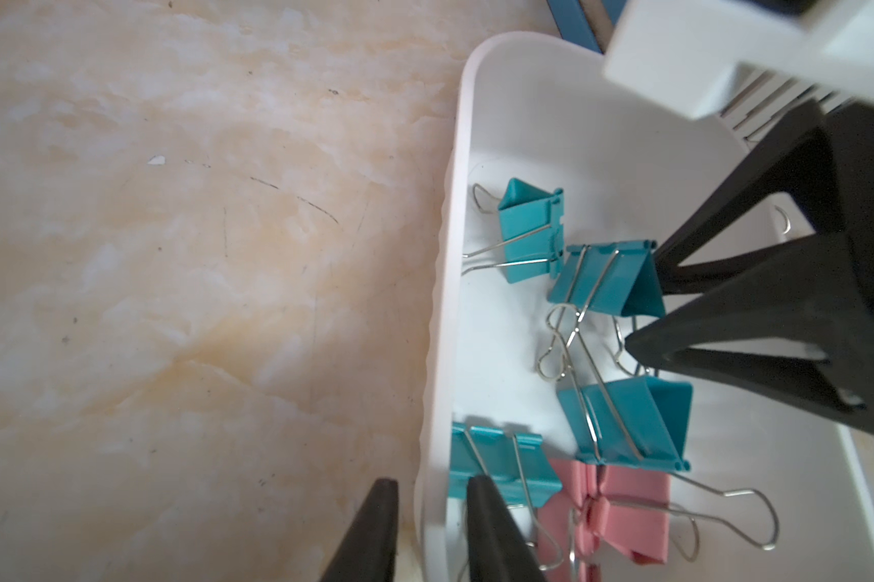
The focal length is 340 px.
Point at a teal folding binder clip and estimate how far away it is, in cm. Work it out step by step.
Position in the image: (609, 273)
Edges: (558, 278), (658, 278)
Size in the image = 658 − 558 = 100 px
True size ≈ 4.5 cm
Depth = focal length × true size ÷ size in the image = 340 × 4.5 ÷ 100 = 15.3 cm
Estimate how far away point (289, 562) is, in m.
0.126
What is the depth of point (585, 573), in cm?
13.5
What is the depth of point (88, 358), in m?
0.131
